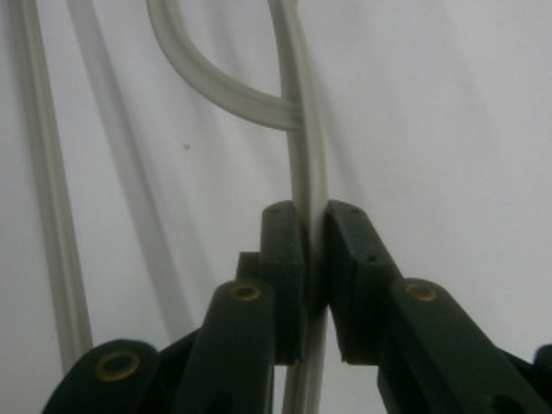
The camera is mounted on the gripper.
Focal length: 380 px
Question: Is the separation between the spot at pixel (413, 392) and the camera under 3 cm?
Answer: nope

Question: Tell me how far it is between the spot at pixel (526, 78) and the spot at pixel (413, 392). Round it. Tell me briefly.
Answer: My estimate is 27 cm.

Question: Find the distance between the spot at pixel (71, 144) and the camera. Round it. Tell me briefly.
Answer: Looks like 17 cm.

Question: Find the distance between the spot at pixel (242, 314) and the camera. Round it. Tell me briefly.
Answer: Depth: 6 cm.

Question: The spot at pixel (23, 88) and the spot at pixel (71, 144): distance? Round it. Tell me briefly.
Answer: Close to 3 cm.

Question: Which one is less deep in the scene, the spot at pixel (163, 364) or the spot at pixel (526, 78)? Tell me briefly.
Answer: The spot at pixel (163, 364) is nearer.

Question: Can you tell me which is farther away, the spot at pixel (23, 88) or the spot at pixel (540, 280)? Tell me briefly.
Answer: The spot at pixel (540, 280) lies farther out.

